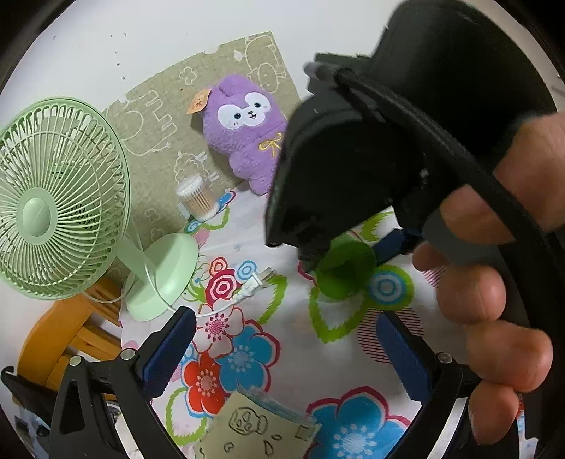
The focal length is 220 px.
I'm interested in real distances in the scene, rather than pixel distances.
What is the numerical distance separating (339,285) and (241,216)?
0.217 meters

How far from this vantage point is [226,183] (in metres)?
0.416

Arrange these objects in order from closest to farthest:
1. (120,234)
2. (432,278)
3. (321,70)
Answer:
(321,70)
(432,278)
(120,234)

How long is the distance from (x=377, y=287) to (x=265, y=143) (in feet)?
0.864

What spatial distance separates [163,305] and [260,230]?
0.176m

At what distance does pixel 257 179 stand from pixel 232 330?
0.237 metres

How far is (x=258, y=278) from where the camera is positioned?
213mm

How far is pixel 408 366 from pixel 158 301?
11.76 inches

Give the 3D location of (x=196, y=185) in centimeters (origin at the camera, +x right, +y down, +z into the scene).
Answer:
(-14.9, -10.3, 33.7)

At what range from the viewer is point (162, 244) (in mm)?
344

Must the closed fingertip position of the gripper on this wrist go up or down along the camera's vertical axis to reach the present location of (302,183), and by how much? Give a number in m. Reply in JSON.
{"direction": "up", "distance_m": 0.056}

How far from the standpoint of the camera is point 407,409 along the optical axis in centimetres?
10.5

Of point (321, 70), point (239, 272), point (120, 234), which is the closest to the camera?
point (321, 70)

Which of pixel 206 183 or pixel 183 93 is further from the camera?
pixel 206 183

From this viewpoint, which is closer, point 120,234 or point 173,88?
point 120,234

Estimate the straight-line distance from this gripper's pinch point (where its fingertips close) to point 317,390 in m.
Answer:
0.084

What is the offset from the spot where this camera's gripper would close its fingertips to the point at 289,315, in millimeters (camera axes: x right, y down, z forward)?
(5, 31, 68)

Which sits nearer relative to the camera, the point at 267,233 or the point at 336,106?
the point at 336,106

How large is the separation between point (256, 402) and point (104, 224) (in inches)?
8.17

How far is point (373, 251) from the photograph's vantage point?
0.537 feet

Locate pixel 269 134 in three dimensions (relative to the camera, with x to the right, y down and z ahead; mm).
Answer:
(-23, -175, 309)

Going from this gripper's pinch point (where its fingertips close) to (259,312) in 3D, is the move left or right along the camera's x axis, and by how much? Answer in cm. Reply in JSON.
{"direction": "left", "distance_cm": 2.5}

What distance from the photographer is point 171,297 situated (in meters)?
0.268

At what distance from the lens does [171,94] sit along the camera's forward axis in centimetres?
27.2

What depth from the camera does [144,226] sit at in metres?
0.357

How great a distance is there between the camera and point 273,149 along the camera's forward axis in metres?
0.320

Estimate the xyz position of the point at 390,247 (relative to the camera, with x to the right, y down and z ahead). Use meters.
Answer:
(0.079, 0.001, 0.148)
